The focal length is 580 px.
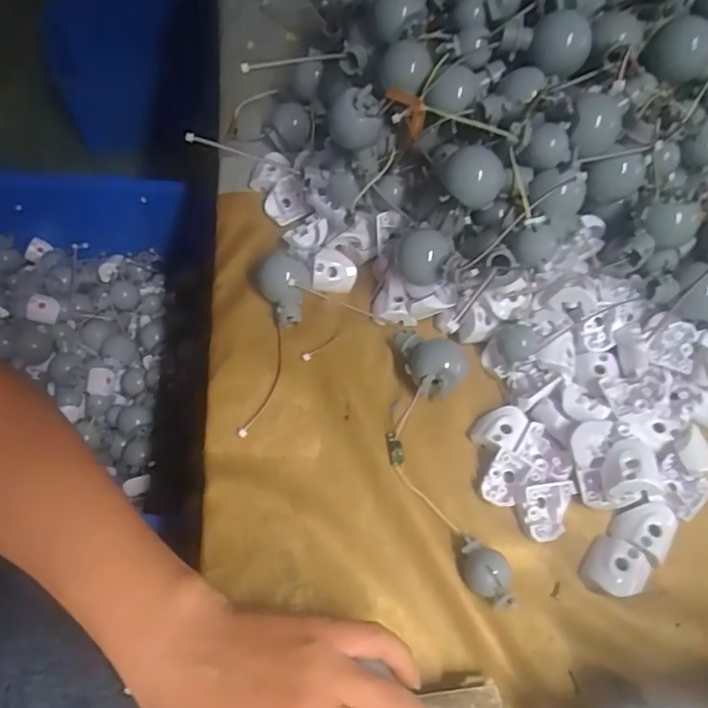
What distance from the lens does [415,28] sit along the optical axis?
40.9cm

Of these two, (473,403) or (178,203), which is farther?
(178,203)

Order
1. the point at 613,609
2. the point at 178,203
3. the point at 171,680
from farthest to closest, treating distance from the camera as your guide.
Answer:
1. the point at 178,203
2. the point at 613,609
3. the point at 171,680

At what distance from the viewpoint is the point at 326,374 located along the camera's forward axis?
1.262ft

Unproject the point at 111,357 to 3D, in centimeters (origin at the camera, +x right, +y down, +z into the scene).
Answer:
(-27.6, 0.4, 65.5)

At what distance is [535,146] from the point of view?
0.34 metres

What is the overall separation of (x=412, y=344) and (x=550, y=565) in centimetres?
15.6

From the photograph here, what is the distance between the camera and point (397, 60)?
0.40 m

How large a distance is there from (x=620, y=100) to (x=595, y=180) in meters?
0.05

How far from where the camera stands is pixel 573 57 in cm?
36.7

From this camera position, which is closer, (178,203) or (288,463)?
(288,463)

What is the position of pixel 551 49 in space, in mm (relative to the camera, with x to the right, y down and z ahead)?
(123, -190, 359)

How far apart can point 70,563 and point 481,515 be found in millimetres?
219

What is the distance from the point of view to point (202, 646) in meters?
0.23

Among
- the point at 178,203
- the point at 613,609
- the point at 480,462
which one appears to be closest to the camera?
the point at 613,609

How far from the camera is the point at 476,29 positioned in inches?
15.31

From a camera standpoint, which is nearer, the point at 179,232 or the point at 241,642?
the point at 241,642

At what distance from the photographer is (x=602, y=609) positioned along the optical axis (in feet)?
1.04

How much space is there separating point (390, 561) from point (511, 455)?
3.78 inches

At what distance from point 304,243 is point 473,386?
164 millimetres

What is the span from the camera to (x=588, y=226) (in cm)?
40.0

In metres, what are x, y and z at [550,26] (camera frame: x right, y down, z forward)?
(0.123, -0.205, 0.361)

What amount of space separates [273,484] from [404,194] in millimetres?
220
